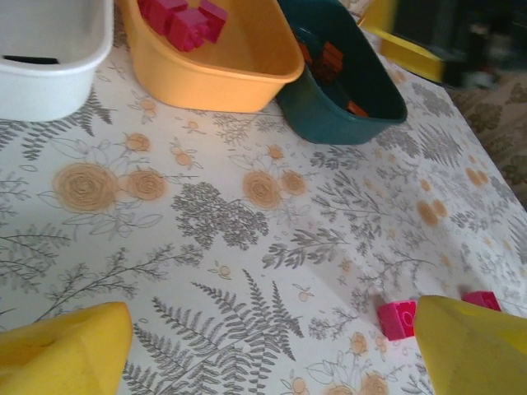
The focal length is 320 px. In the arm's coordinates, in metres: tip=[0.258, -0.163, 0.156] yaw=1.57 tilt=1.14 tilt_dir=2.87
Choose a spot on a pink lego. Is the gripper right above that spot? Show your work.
Pink lego: pixel (396, 316)
Where the gripper would land: (157, 370)
Offset right in the picture: about 0.197 m
Offset up in the picture: about 0.050 m
Picture right, in the arm's axes = (cos(yaw), sin(yaw)) = (cos(1.57), sin(1.57)) = (0.001, 1.000)
Picture up, in the arm's axes = (-sin(yaw), cos(yaw)) = (-1.000, 0.001)
Move = offset right * picture right + offset up * picture up = 0.197 * (0.001, 1.000) + 0.050 * (-1.000, 0.001) = (-0.050, 0.197) m
Goal = tip + move = (0.258, -0.163) + (-0.050, 0.197) = (0.208, 0.034) m
Distance to move = sqrt((-0.050)^2 + 0.197^2) = 0.203 m
Lined up (within 0.02 m)? 0.203 >= 0.02, so no
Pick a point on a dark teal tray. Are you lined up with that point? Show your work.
Dark teal tray: pixel (314, 106)
Where the gripper would land: (157, 370)
Offset right in the picture: about 0.103 m
Offset up in the picture: about 0.242 m
Picture right, in the arm's axes = (cos(yaw), sin(yaw)) = (cos(1.57), sin(1.57)) = (0.001, 1.000)
Picture up, in the arm's axes = (-sin(yaw), cos(yaw)) = (-1.000, 0.001)
Move = offset right * picture right + offset up * picture up = 0.103 * (0.001, 1.000) + 0.242 * (-1.000, 0.001) = (-0.242, 0.103) m
Goal = tip + move = (0.258, -0.163) + (-0.242, 0.103) = (0.016, -0.060) m
Distance to move = sqrt((-0.242)^2 + 0.103^2) = 0.263 m
Lined up (within 0.02 m)? 0.263 >= 0.02, so no
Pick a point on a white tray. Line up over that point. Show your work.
White tray: pixel (68, 30)
Where the gripper would land: (157, 370)
Offset right in the picture: about -0.127 m
Offset up in the picture: about 0.254 m
Picture right, in the arm's axes = (cos(yaw), sin(yaw)) = (cos(1.57), sin(1.57)) = (0.001, 1.000)
Picture up, in the arm's axes = (-sin(yaw), cos(yaw)) = (-1.000, 0.001)
Move = offset right * picture right + offset up * picture up = -0.127 * (0.001, 1.000) + 0.254 * (-1.000, 0.001) = (-0.254, -0.127) m
Goal = tip + move = (0.258, -0.163) + (-0.254, -0.127) = (0.004, -0.290) m
Distance to move = sqrt((-0.254)^2 + (-0.127)^2) = 0.284 m
Lined up before moving (within 0.02 m)? 0.284 >= 0.02, so no
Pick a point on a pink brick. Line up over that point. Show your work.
Pink brick: pixel (189, 28)
Where the gripper would land: (157, 370)
Offset right in the picture: about -0.033 m (measured in the arm's xy plane; from this camera angle, the point appears right of the landing spot)
Offset up in the picture: about 0.293 m
Picture right, in the arm's axes = (cos(yaw), sin(yaw)) = (cos(1.57), sin(1.57)) = (0.001, 1.000)
Picture up, in the arm's axes = (-sin(yaw), cos(yaw)) = (-1.000, 0.001)
Move = offset right * picture right + offset up * picture up = -0.033 * (0.001, 1.000) + 0.293 * (-1.000, 0.001) = (-0.293, -0.033) m
Goal = tip + move = (0.258, -0.163) + (-0.293, -0.033) = (-0.035, -0.196) m
Distance to move = sqrt((-0.293)^2 + (-0.033)^2) = 0.295 m
Lined up before moving (within 0.02 m)? 0.295 >= 0.02, so no
